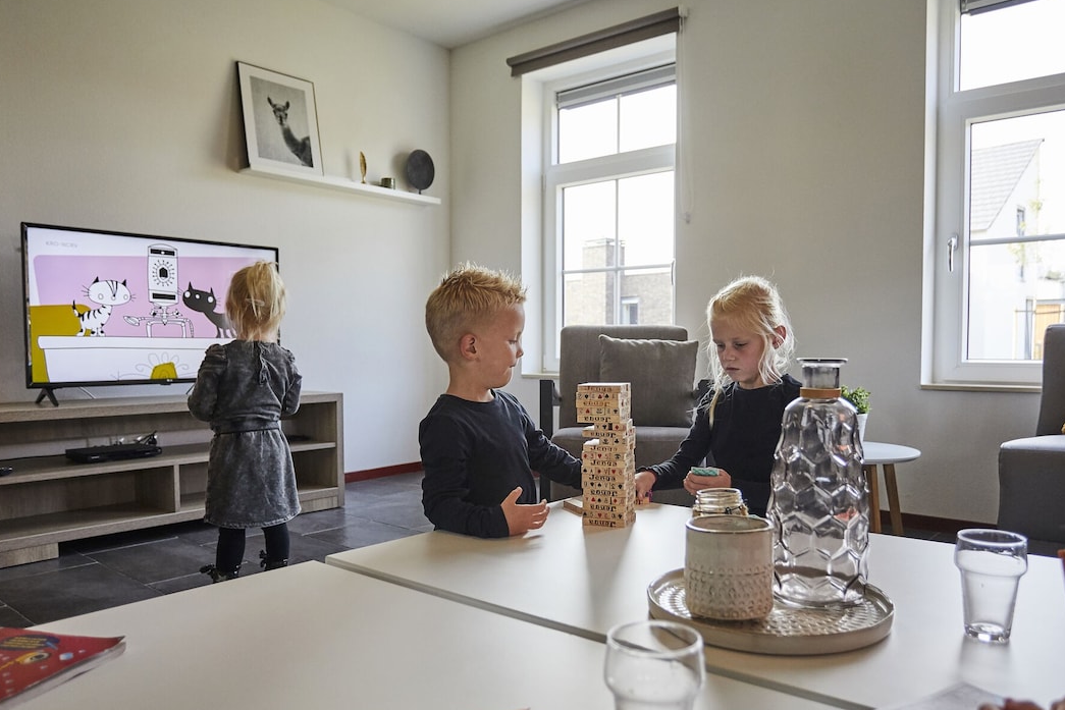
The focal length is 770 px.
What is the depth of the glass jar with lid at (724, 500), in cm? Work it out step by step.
Edge pixels: (692, 506), (747, 506)
True size ≈ 7.4 cm
Size in pixels = 747 - 692 = 55 px
Depth = focal length · true size / size in pixels = 770 · 7.4 / 55 = 103.6 cm
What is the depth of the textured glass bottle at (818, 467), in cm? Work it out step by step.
Edge pixels: (818, 358), (817, 606)
True size ≈ 27.9 cm
Size in pixels = √((818 - 817)² + (606 - 358)²) = 248 px
Depth = focal length · true size / size in pixels = 770 · 27.9 / 248 = 86.6 cm
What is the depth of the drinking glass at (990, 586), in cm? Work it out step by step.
Edge pixels: (990, 528), (990, 642)
True size ≈ 10.9 cm
Size in pixels = 642 - 528 = 114 px
Depth = focal length · true size / size in pixels = 770 · 10.9 / 114 = 73.6 cm
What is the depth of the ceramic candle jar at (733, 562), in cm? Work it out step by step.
Edge pixels: (728, 515), (728, 621)
True size ≈ 10.3 cm
Size in pixels = 621 - 515 = 106 px
Depth = focal length · true size / size in pixels = 770 · 10.3 / 106 = 74.8 cm
